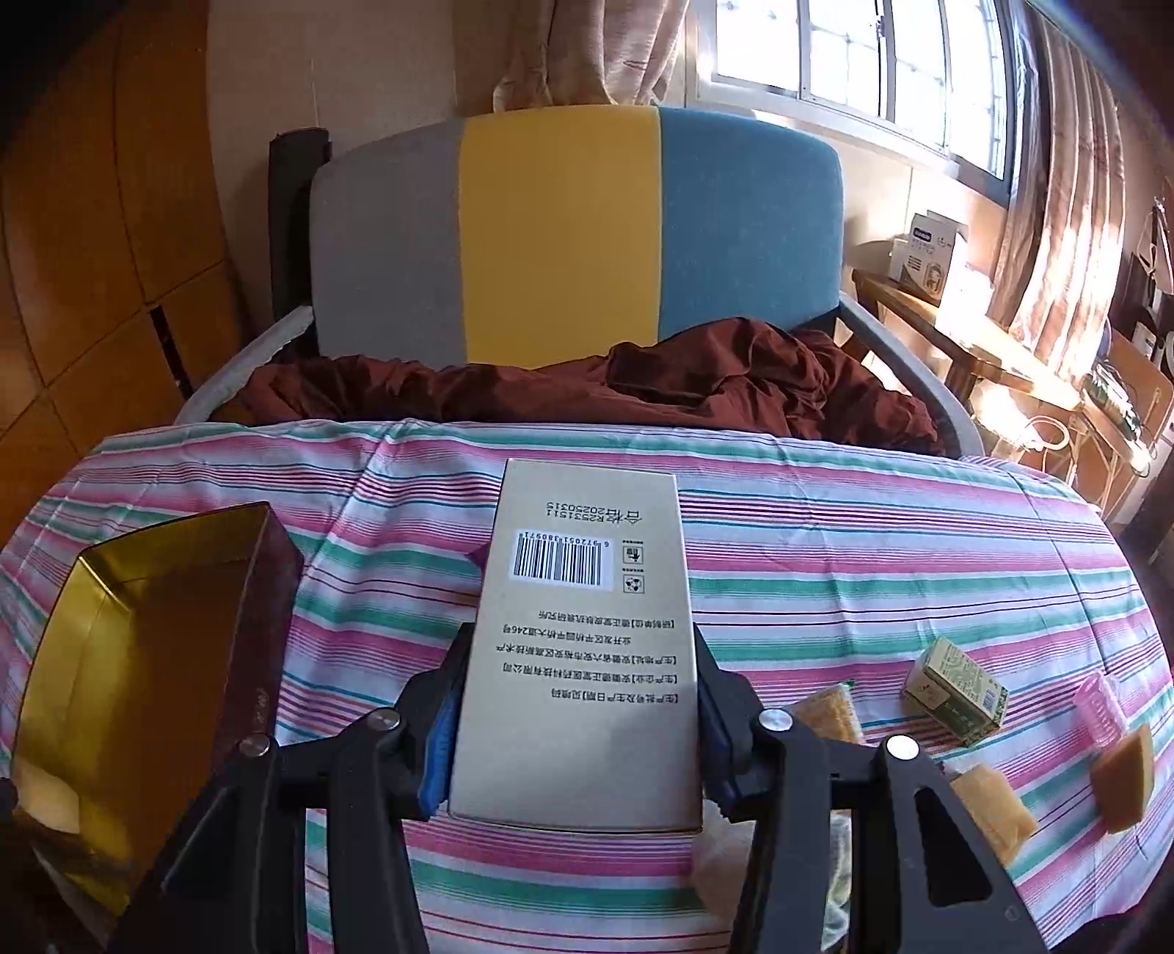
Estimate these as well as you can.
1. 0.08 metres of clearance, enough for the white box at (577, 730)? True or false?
True.
